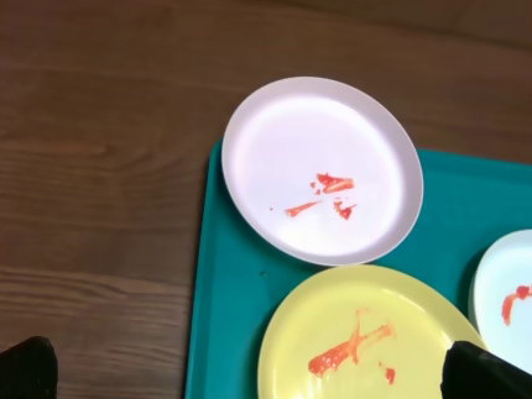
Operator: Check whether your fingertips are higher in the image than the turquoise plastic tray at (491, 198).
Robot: no
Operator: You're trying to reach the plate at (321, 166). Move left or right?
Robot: right
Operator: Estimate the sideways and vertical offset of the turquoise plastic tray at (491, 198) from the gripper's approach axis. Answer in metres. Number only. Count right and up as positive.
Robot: 0.25, -0.09
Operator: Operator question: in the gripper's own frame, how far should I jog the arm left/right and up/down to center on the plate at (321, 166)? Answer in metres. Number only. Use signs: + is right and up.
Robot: 0.07, -0.05
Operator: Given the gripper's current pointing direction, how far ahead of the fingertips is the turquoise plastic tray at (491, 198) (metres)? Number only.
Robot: 0.31
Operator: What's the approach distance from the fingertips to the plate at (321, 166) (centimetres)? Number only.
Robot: 29
